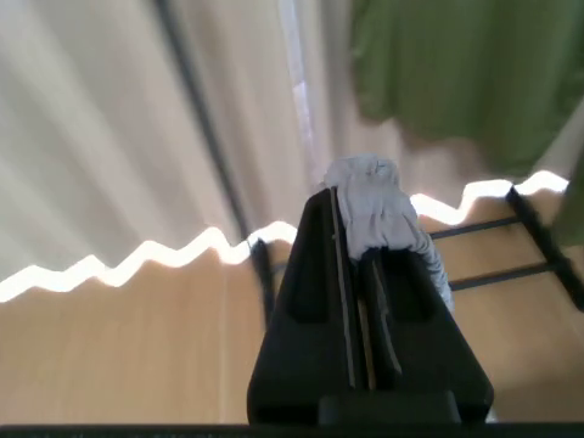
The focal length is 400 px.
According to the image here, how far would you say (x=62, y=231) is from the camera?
1.074m

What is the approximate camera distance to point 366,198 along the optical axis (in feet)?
0.358

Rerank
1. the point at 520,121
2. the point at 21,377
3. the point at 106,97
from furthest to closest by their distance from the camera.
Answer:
1. the point at 21,377
2. the point at 106,97
3. the point at 520,121

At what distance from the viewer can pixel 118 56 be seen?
2.446ft

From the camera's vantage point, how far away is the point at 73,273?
1.217 m

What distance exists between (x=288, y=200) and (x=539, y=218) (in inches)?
27.02

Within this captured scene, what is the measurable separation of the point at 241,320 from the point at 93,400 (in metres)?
0.395

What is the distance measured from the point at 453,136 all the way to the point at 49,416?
3.617 ft

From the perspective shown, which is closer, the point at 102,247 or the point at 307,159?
the point at 307,159

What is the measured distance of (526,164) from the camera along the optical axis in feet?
2.257

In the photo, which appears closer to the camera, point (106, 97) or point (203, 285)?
point (106, 97)

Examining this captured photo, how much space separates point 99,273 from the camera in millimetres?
1224

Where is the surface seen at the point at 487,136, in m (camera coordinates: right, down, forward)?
(0.350, -0.148, 0.697)

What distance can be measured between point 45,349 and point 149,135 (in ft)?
2.202

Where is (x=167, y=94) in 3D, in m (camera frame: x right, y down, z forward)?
(-0.235, -0.237, 0.770)

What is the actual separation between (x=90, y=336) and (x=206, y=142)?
741 millimetres

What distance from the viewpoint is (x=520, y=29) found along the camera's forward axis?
0.533 meters

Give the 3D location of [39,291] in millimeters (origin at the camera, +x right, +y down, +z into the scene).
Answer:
(-745, 214, 1224)

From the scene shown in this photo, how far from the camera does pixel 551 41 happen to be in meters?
0.516

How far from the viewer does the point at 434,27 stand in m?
0.605

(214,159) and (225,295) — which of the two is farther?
(225,295)

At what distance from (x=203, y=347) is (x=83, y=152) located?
0.536m

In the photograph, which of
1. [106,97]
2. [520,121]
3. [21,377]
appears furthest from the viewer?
[21,377]
